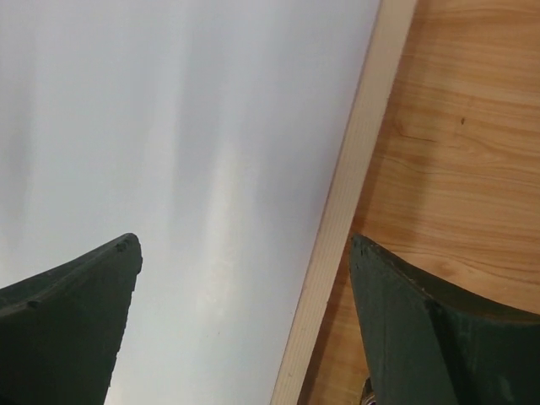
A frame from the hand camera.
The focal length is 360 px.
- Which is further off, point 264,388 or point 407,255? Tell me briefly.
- Point 264,388 is further.
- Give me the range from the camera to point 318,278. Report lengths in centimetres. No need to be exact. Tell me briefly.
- 22cm from the camera.
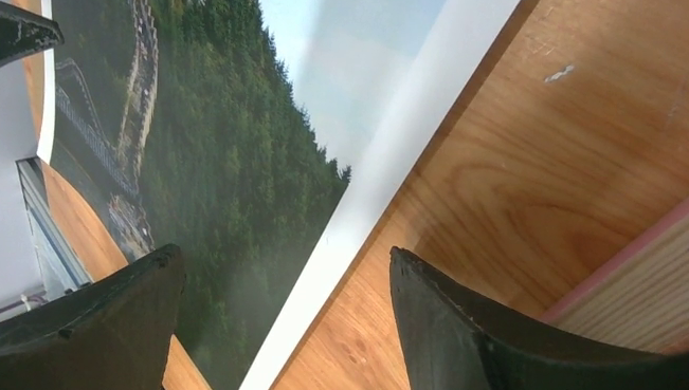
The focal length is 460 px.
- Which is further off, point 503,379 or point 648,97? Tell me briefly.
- Point 648,97 is further.
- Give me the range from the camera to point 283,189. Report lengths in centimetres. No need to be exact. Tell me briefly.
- 19cm from the camera.
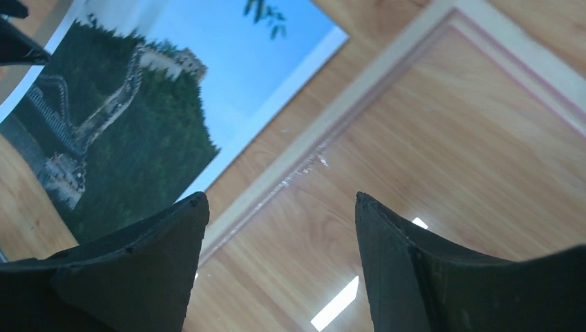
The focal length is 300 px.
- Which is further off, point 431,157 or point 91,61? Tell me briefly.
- Point 91,61 is further.
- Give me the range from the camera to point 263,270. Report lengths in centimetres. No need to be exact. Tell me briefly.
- 29cm from the camera.
